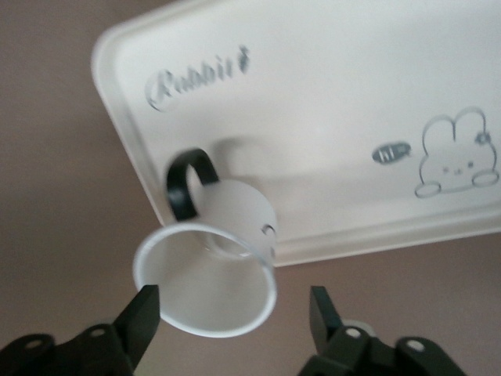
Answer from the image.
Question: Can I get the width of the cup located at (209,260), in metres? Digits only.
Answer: 0.07

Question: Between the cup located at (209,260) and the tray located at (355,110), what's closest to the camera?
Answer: tray

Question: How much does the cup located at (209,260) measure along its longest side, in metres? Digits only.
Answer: 0.12

